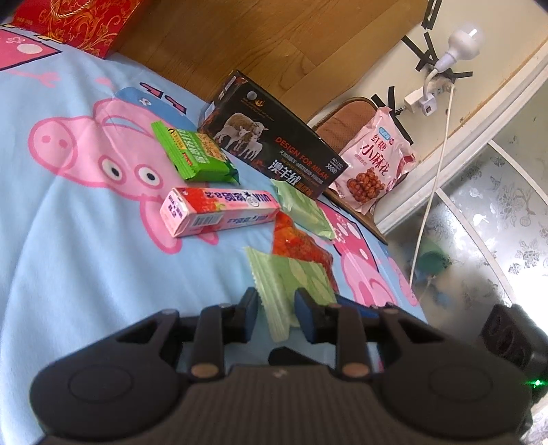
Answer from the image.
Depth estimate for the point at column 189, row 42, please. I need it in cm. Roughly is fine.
32 cm.
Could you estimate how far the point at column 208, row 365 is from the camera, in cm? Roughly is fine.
6 cm.
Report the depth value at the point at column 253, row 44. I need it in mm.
359 mm.
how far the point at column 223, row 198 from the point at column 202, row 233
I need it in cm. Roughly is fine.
3 cm.
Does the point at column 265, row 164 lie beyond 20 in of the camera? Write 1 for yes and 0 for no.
0
